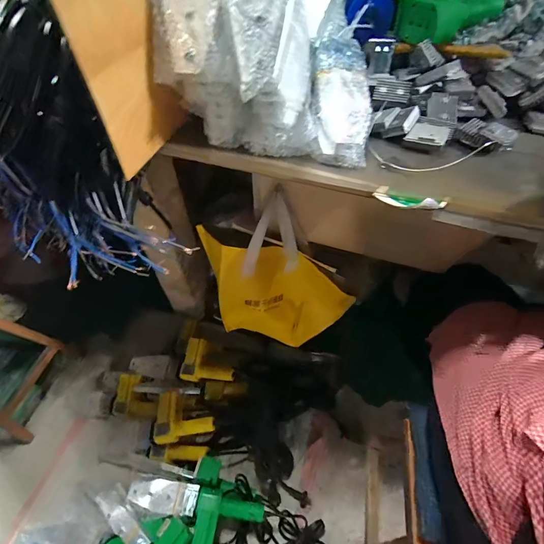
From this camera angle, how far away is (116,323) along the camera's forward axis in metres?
1.04

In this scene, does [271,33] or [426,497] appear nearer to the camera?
[271,33]

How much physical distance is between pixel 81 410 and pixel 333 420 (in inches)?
28.40

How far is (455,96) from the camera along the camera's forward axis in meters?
0.41

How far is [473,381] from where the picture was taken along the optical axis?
15.46 inches

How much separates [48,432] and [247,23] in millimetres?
1101

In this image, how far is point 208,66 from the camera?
0.30m

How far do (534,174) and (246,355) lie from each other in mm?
836

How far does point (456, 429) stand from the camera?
1.223ft

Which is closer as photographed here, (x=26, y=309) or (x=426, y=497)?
(x=426, y=497)

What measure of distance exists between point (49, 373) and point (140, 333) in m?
0.28

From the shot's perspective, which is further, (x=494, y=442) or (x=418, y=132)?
(x=418, y=132)

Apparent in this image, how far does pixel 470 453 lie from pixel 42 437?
1050mm

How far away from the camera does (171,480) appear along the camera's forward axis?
0.73 m

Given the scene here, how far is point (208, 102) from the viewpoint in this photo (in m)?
0.35

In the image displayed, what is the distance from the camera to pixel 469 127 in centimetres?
38.4

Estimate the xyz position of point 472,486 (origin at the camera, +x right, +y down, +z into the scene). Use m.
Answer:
(0.206, 0.221, 0.325)

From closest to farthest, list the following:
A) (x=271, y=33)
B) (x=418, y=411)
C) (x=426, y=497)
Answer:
1. (x=271, y=33)
2. (x=426, y=497)
3. (x=418, y=411)

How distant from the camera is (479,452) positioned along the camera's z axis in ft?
1.07

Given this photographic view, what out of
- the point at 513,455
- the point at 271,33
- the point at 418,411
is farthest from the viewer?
the point at 418,411

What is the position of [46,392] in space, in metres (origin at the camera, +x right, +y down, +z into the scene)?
(-0.673, 0.360, 0.941)

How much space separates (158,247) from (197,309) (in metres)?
0.65

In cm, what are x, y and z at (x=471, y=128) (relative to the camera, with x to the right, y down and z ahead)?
(24.1, -17.4, 38.3)
